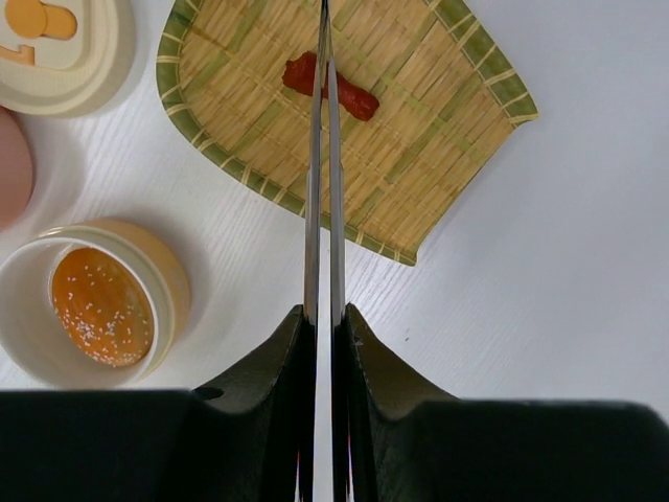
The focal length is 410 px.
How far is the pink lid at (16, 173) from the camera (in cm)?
27.8
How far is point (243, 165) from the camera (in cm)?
25.8
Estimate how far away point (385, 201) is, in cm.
27.2
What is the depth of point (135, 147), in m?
0.285
